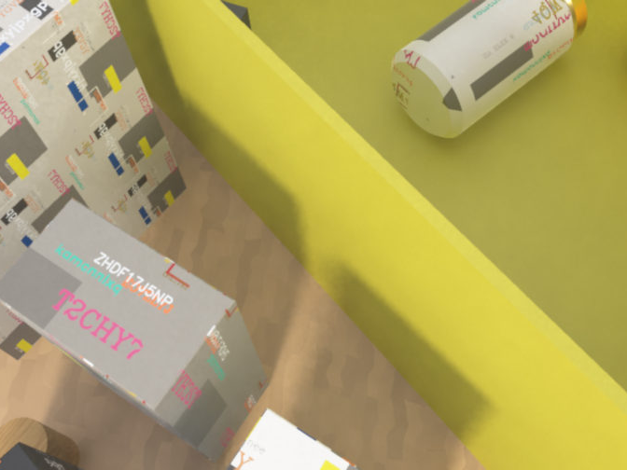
The camera sees the box at pixel column 139, row 326 at a depth of 33.4 centimetres.
From the viewpoint of this photo, the spot at pixel column 283, row 247 is 52.5 centimetres away.
The estimated distance from the box at pixel column 139, row 326 to the spot at pixel column 438, row 10 is 40.0 centimetres.
The camera's distance to the spot at pixel column 514, row 225 comes out to 52.0 centimetres.
